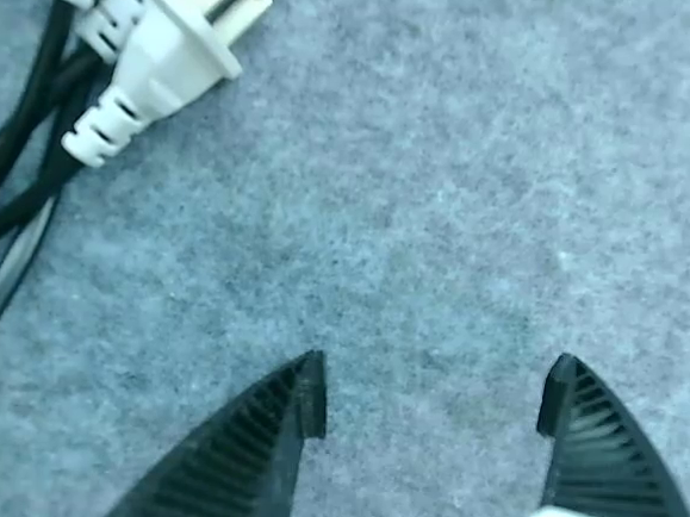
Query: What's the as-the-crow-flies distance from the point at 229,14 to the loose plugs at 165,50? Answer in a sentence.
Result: A straight line from the point at 229,14 to the loose plugs at 165,50 would be 1.8 cm long.
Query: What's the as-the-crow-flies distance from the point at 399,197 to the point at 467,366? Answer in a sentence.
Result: A straight line from the point at 399,197 to the point at 467,366 would be 4.2 cm long.
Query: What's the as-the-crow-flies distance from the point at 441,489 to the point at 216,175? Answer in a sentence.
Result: A straight line from the point at 441,489 to the point at 216,175 would be 8.7 cm long.
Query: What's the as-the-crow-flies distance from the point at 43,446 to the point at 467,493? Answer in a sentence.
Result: A straight line from the point at 43,446 to the point at 467,493 would be 9.4 cm long.
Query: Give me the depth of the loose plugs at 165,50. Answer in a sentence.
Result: Along the camera's viewing axis, the loose plugs at 165,50 are 10.3 cm out.
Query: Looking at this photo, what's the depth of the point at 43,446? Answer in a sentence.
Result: Looking through the camera, the point at 43,446 is about 11.9 cm away.
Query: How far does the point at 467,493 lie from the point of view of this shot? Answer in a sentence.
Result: The point at 467,493 appears at a camera distance of 12.2 cm.
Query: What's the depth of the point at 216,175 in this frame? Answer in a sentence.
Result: The camera's distance to the point at 216,175 comes out to 12.1 cm.
